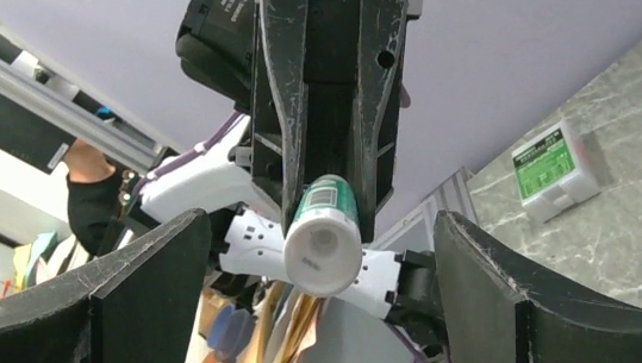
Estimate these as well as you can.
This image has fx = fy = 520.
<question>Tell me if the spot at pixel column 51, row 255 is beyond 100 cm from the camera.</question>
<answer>yes</answer>
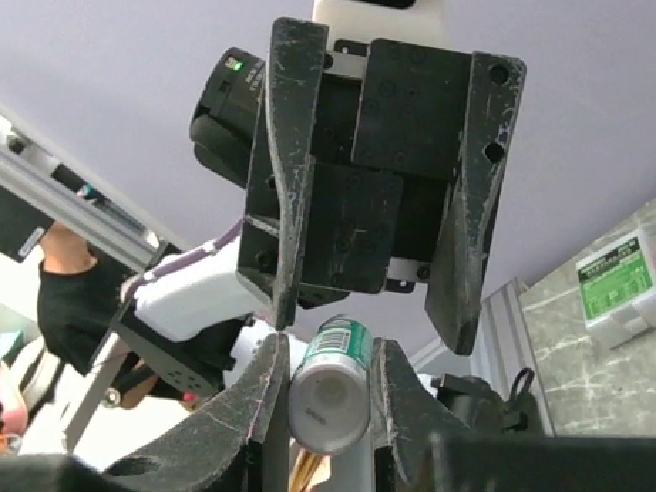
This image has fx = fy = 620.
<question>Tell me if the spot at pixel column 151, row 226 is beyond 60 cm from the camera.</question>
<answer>yes</answer>
